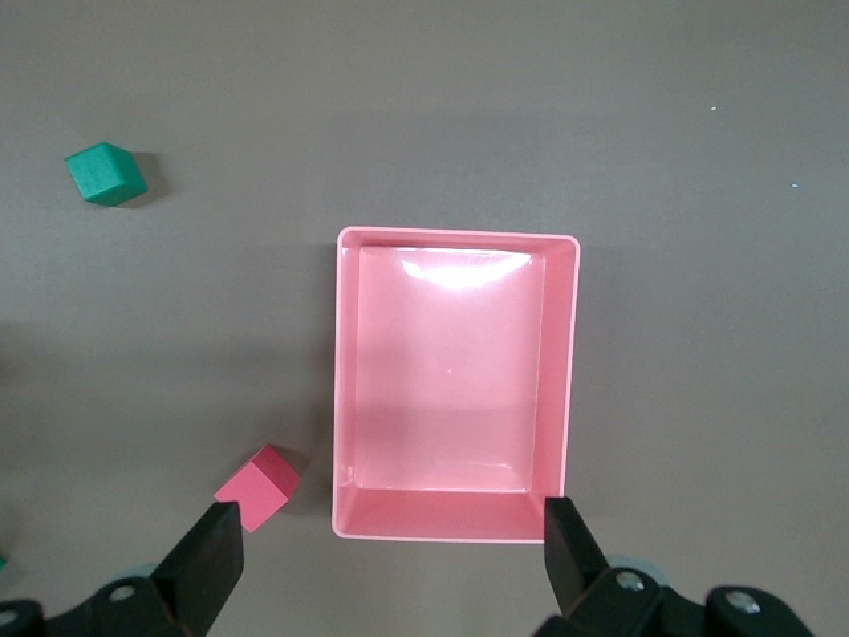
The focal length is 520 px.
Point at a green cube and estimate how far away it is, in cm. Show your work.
Pixel: (104, 171)
Opposite edges: (93, 146), (119, 203)
Apparent span = √((119 - 93)² + (203 - 146)²) = 63 px
Physical span ≈ 6.4 cm
Depth = focal length × physical span / apparent span = 520 × 6.4 / 63 = 52.8 cm
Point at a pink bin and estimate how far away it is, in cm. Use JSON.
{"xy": [455, 321], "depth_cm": 61.1}
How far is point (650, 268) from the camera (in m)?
0.610
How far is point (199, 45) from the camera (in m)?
0.578
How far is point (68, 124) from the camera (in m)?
0.585
